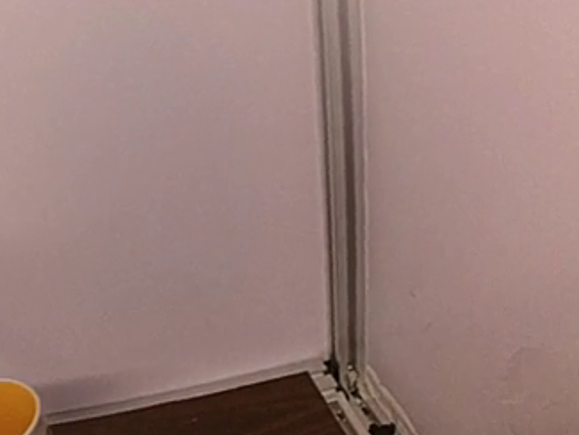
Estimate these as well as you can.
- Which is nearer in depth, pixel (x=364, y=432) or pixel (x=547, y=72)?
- pixel (x=547, y=72)
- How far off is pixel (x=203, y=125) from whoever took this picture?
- 0.502 m
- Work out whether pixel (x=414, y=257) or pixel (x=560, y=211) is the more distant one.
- pixel (x=414, y=257)
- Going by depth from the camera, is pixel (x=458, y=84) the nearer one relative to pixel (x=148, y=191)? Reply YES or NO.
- YES
